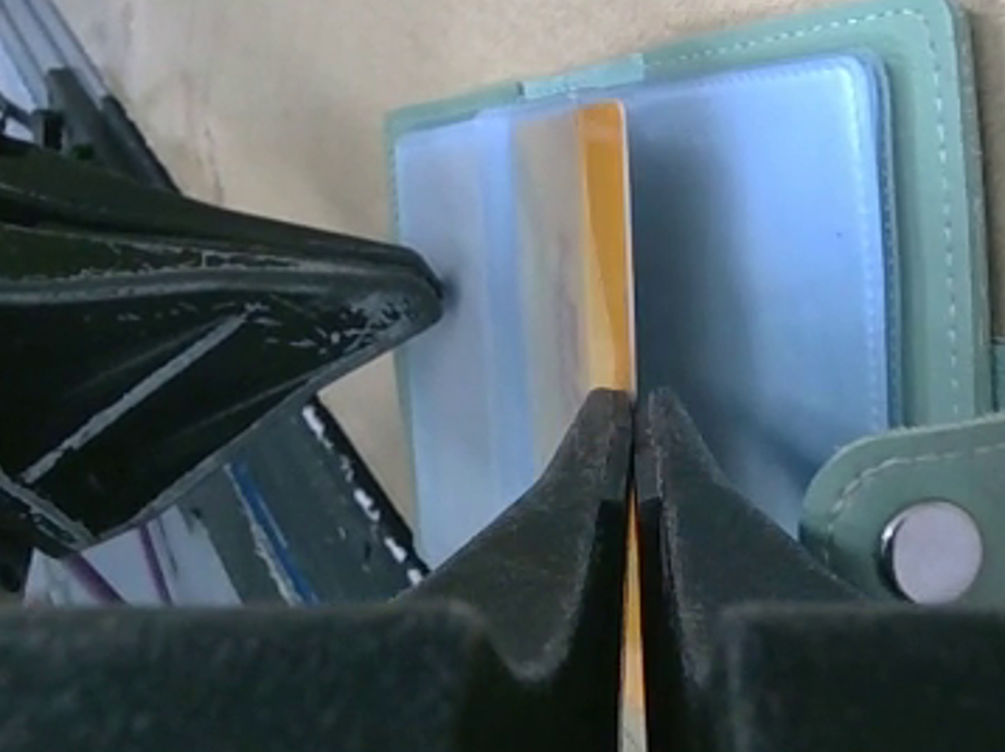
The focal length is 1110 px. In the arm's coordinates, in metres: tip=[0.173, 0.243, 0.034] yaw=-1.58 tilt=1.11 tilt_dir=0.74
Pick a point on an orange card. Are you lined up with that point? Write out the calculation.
Orange card: pixel (604, 237)
Going straight down, the gripper lands at: (720, 392)
Error right in the picture ≈ -0.012 m
Error up in the picture ≈ 0.023 m
Picture right, in the arm's axes = (cos(yaw), sin(yaw)) = (cos(-1.58), sin(-1.58)) = (-0.009, -1.000)
Picture up, in the arm's axes = (-sin(yaw), cos(yaw)) = (1.000, -0.009)
Move = error right * picture right + error up * picture up = -0.012 * (-0.009, -1.000) + 0.023 * (1.000, -0.009) = (0.023, 0.012) m
New position = tip + move = (0.173, 0.243) + (0.023, 0.012) = (0.196, 0.255) m
Length of the move = sqrt(0.023^2 + 0.012^2) = 0.026 m
Lined up (within 0.02 m)? 0.026 >= 0.02, so no
